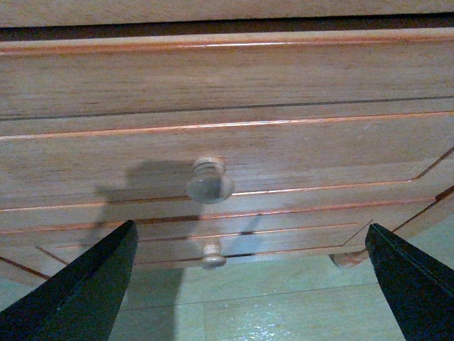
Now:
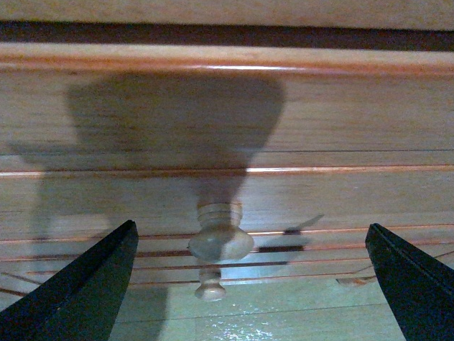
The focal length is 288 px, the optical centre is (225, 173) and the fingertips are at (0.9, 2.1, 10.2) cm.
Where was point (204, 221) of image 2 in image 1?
[197, 171]
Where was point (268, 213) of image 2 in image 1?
[246, 167]
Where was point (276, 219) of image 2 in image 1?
[255, 175]
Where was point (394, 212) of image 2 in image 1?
[346, 165]
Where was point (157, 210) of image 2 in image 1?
[163, 167]
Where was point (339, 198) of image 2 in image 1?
[297, 150]
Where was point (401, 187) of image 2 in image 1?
[342, 137]
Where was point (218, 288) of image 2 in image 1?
[218, 256]
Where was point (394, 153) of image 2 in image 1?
[323, 106]
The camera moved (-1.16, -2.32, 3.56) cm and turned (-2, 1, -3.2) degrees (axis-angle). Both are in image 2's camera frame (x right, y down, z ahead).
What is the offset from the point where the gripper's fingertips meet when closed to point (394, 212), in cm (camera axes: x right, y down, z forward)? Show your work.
In image 1: (346, 165)
Lens distortion: small
Without the rotation = (346, 165) rotated by (2, -1, 3.2) degrees = (341, 162)
Shift in x = 341 - 394 = -53 px
Pixels from centre = 341 - 225 = 116 px
Depth = (focal length × move right - pixels from centre × move ahead) / shift = (288 × (-1.16) - 116 × 3.56) / (-53) = (-334.08 - 412.96) / (-53) = -747.04 / (-53) = 14.1 cm
Right of the camera = (x - centre x) × depth / focal length = (394 - 225) × 14.1 / 288 = 8.3 cm
Down from the camera = (y - centre y) × depth / focal length = (212 - 173) × 14.1 / 288 = 1.9 cm
Offset = (right, down, depth) - fingertips = (8.3, 1.9, 14.1) - (0.9, 2.1, 10.2) = (7.4, -0.2, 3.9) cm
Between the fingers? no
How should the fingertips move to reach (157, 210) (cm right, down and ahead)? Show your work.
In image 1: (163, 167)
Lens distortion: small
Without the rotation = (163, 167) rotated by (2, -1, 3.2) degrees = (158, 153)
Shift in y = 153 - 210 = -57 px
Pixels from centre = 153 - 173 = -20 px
Depth = (focal length × move down - pixels from centre × move ahead) / shift = (288 × (-2.32) - (-20) × 3.56) / (-57) = (-668.16 - (-71.2)) / (-57) = -596.96 / (-57) = 10.5 cm
Right of the camera = (x - centre x) × depth / focal length = (157 - 225) × 10.5 / 288 = -2.5 cm
Down from the camera = (y - centre y) × depth / focal length = (210 - 173) × 10.5 / 288 = 1.3 cm
Offset = (right, down, depth) - fingertips = (-2.5, 1.3, 10.5) - (0.9, 2.1, 10.2) = (-3.4, -0.8, 0.3) cm
Between the fingers? maybe
